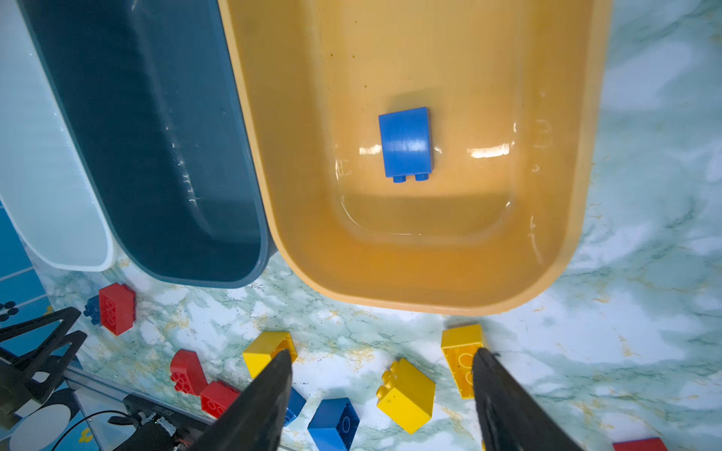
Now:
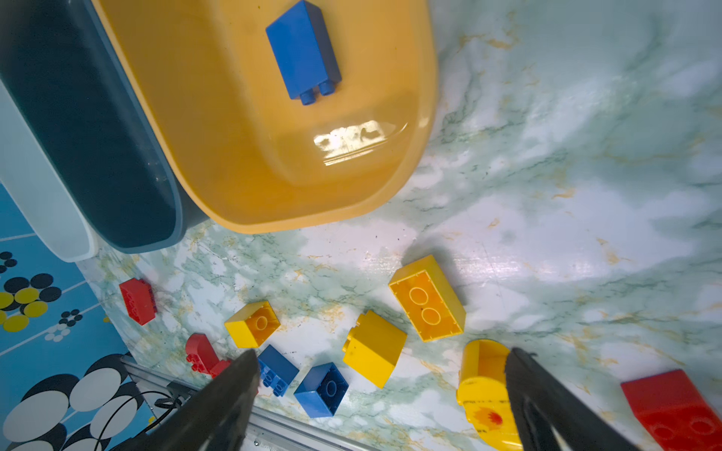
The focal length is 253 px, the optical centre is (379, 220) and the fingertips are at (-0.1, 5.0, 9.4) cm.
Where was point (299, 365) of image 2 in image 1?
[307, 395]
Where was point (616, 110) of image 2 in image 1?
[653, 251]
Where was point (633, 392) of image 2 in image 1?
[620, 449]
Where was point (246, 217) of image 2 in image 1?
[329, 281]
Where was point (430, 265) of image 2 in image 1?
[478, 334]
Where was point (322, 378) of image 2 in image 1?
[340, 415]
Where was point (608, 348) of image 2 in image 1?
[609, 416]
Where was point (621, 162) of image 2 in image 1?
[648, 287]
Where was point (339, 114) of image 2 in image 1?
[421, 195]
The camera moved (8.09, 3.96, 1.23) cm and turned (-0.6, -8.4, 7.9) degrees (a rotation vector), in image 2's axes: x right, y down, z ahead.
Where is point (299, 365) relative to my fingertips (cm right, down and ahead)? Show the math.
In image 1: (307, 395)
Lens distortion: small
With the camera's turn undone = (307, 395) rotated by (0.6, 8.4, -7.9) degrees = (370, 393)
Parallax in x = 370 − 299 = 71 px
Pixels from centre = 370 − 379 = -9 px
Depth = (focal length × move right − pixels from centre × move ahead) ÷ parallax = (253 × 8.09 − (-9) × 1.23) ÷ 71 = (2046.77 − (-11.07)) ÷ 71 = 2057.84 ÷ 71 = 29.0 cm
Right of the camera ≈ -9.3 cm
Down from the camera ≈ 15.6 cm
From the fingertips = (right, down, depth) − fingertips = (-9.3, 15.6, 29.0) − (-0.1, 5.0, 9.4) = (-9.2, 10.6, 19.6) cm
Would closing now pinch that exact spot? no
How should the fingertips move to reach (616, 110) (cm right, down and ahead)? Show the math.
In image 1: (653, 251)
Lens distortion: small
With the camera's turn undone = (653, 251) rotated by (0.6, 8.4, -7.9) degrees = (751, 206)
Parallax in x = 751 − 616 = 135 px
Pixels from centre = 751 − 379 = 372 px
Depth = (focal length × move right − pixels from centre × move ahead) ÷ parallax = (253 × 8.09 − 372 × 1.23) ÷ 135 = (2046.77 − 457.56) ÷ 135 = 1589.21 ÷ 135 = 11.8 cm
Right of the camera ≈ 11.1 cm
Down from the camera ≈ -4.9 cm
From the fingertips = (right, down, depth) − fingertips = (11.1, -4.9, 11.8) − (-0.1, 5.0, 9.4) = (11.2, -9.9, 2.4) cm
Would closing now pinch that exact spot? no
